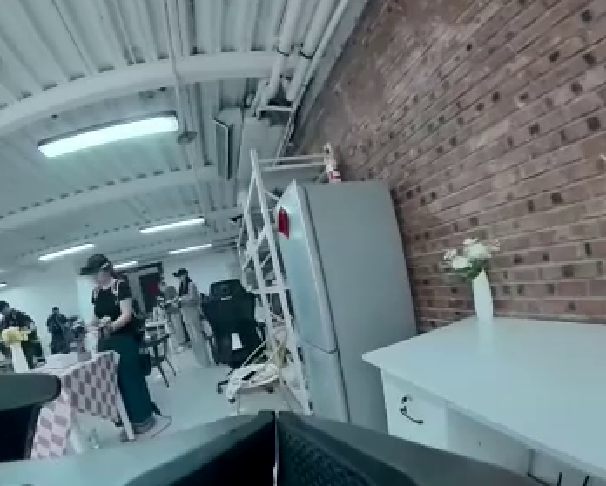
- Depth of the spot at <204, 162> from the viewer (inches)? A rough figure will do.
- 140 in
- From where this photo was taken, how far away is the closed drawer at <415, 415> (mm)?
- 690 mm
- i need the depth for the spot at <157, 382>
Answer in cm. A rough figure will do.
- 298 cm
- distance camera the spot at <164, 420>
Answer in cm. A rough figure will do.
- 186 cm
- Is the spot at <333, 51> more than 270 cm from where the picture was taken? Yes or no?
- no
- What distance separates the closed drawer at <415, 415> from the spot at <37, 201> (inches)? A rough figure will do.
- 186 in
